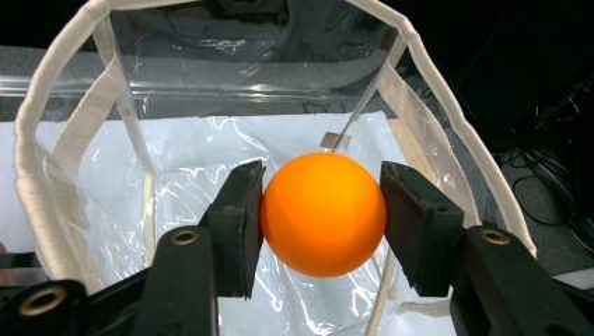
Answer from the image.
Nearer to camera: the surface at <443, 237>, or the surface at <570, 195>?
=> The surface at <443, 237> is closer.
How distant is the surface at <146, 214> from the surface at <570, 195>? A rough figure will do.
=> My estimate is 72 inches.
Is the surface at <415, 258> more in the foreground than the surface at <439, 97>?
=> yes
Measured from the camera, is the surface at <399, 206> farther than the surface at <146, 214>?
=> no
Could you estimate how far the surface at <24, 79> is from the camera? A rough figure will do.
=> About 44 inches.
